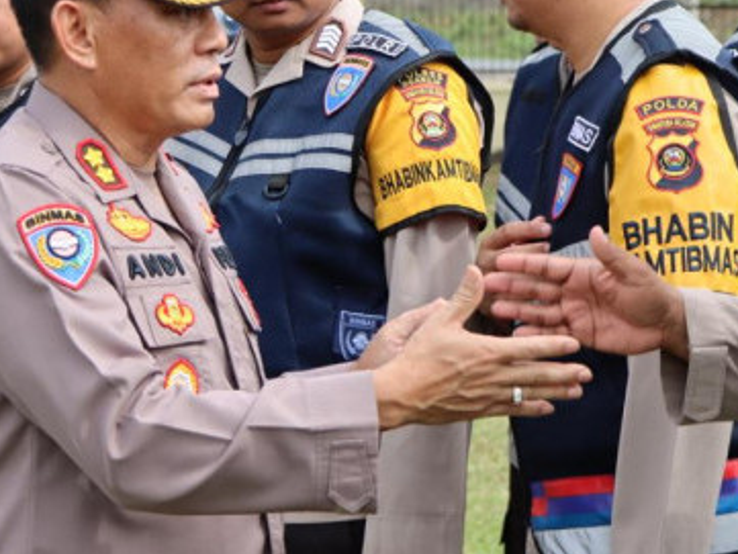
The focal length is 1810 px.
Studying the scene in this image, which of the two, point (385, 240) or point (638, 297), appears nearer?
point (638, 297)

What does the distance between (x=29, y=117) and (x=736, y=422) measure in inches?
51.3

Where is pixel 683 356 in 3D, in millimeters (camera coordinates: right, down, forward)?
(490, 124, 2798)

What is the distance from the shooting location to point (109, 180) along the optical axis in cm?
284

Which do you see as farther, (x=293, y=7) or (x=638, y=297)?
(x=293, y=7)

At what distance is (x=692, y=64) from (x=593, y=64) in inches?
9.4

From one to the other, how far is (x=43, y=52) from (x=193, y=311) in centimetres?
48

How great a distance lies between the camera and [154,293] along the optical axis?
2.77 m

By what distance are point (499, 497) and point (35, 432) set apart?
5.40 metres

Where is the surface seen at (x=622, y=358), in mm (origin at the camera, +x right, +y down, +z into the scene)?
(470, 152, 3339)

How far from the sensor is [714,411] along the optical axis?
9.23 ft

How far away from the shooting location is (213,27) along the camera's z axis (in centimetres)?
297

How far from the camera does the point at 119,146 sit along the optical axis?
2.94m

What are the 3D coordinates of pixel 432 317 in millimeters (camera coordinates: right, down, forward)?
(97, 62, 2760)

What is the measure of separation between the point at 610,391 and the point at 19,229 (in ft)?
3.98

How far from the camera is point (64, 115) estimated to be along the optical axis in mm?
2875

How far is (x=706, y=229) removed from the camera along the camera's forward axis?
3.12 m

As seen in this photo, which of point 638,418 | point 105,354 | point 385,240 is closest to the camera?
point 105,354

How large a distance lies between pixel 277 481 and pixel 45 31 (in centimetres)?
82

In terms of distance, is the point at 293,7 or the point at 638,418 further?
the point at 293,7

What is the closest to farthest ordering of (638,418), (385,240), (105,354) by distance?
(105,354) < (638,418) < (385,240)

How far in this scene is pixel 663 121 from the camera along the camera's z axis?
10.5 ft

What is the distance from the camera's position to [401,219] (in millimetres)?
3784
